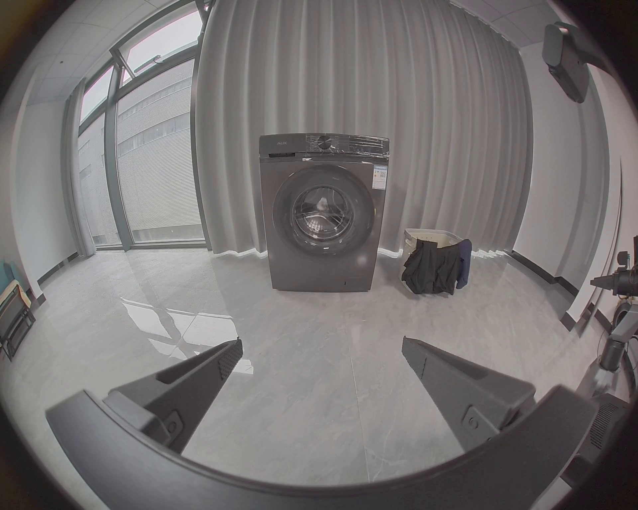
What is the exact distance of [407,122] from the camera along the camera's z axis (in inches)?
40.27

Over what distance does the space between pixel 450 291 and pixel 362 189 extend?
0.798 meters

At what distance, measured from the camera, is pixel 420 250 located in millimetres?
846

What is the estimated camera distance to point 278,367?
1.926 ft

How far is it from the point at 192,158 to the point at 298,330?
1.551 meters

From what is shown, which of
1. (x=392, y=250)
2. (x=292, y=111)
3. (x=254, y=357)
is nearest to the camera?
(x=254, y=357)

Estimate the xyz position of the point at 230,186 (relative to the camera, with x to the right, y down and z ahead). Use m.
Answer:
(-0.684, -0.531, 1.200)

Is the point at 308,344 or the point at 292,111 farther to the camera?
the point at 292,111

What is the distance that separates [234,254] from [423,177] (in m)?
1.758

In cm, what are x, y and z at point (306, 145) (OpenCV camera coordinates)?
(-5.2, -46.9, 66.5)

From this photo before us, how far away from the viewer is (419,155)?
115.1cm

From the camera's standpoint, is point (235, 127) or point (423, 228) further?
point (423, 228)

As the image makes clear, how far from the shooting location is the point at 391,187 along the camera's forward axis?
1306 millimetres

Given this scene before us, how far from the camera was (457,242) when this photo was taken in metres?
0.948

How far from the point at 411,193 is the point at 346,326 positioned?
47.24 inches

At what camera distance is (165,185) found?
1313 mm

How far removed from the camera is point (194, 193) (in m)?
1.368
